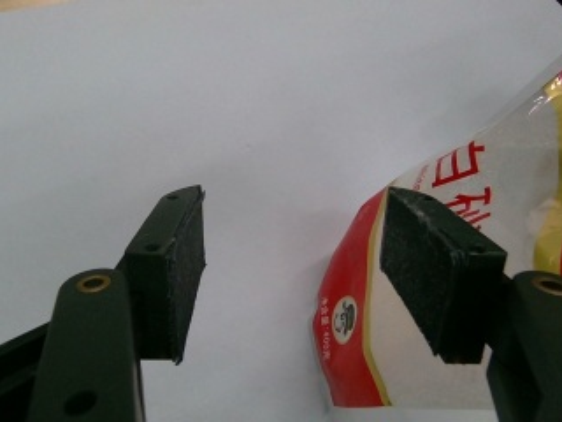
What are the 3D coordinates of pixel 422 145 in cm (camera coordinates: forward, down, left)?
(31.8, -5.4, -11.4)

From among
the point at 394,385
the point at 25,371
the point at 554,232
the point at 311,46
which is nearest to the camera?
the point at 25,371

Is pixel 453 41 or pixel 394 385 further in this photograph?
pixel 453 41

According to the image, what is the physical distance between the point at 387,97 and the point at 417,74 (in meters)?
0.052

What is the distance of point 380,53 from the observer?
35.3cm

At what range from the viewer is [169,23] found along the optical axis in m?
0.285

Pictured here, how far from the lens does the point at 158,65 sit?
26.4cm

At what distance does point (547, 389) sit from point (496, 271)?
2.3 centimetres

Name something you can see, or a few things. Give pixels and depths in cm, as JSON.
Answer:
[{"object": "pouch", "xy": [561, 176], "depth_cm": 12.5}]

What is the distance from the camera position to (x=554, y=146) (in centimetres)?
13.0

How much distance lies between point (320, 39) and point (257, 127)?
0.402 ft

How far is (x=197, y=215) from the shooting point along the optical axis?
97mm

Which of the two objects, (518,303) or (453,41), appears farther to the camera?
(453,41)

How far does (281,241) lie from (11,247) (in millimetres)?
147

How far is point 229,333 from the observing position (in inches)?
7.92

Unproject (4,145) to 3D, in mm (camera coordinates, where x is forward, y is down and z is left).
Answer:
(204, -37, 156)

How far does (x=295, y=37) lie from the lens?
1.066ft

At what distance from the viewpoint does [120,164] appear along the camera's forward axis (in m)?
0.222
